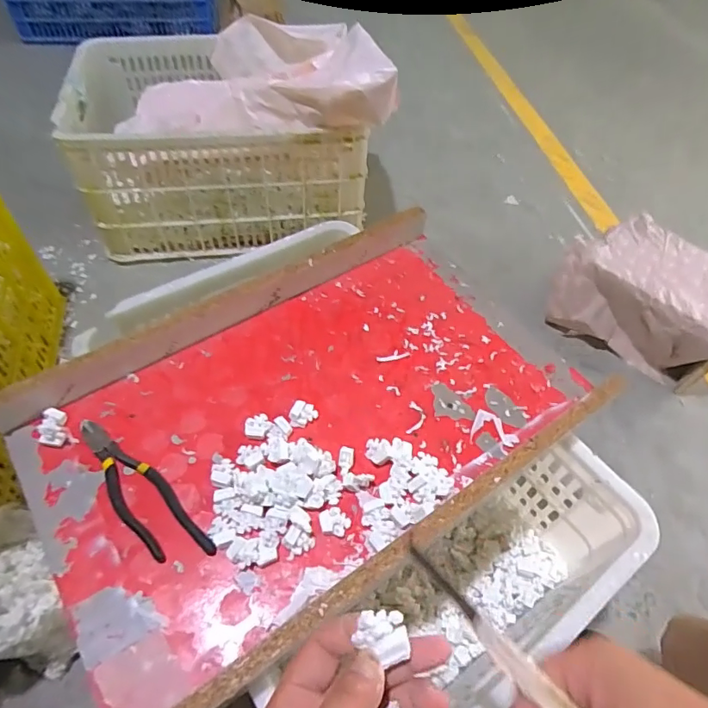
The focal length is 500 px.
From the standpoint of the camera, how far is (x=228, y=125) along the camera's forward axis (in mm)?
922

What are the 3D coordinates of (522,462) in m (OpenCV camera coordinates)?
(0.171, 0.110, 0.506)

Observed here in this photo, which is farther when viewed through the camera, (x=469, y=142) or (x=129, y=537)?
(x=469, y=142)

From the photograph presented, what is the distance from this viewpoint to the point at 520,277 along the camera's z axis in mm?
1155

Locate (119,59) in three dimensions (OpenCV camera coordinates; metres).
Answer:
(-0.528, -0.662, 1.123)

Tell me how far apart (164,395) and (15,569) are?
0.311m

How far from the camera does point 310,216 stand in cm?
109.2

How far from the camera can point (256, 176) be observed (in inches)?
39.47

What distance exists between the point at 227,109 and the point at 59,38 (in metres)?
1.212

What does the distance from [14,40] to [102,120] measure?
3.933ft

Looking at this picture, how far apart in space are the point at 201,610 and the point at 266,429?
18.3 centimetres

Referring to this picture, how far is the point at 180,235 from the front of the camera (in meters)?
1.087

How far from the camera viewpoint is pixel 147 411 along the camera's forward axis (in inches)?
22.23

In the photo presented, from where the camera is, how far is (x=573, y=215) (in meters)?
1.260

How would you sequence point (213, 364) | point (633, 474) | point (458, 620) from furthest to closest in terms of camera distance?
1. point (633, 474)
2. point (458, 620)
3. point (213, 364)

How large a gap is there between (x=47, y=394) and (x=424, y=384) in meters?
0.425

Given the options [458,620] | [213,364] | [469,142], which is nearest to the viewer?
[213,364]

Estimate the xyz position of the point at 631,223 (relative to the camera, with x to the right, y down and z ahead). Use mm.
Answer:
(567, -266, 1019)

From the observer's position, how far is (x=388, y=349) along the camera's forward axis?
63.2 cm

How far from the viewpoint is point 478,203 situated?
1.312m

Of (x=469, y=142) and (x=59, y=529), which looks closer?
(x=59, y=529)

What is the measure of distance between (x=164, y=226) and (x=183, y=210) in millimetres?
61

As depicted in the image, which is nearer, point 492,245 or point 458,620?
point 458,620
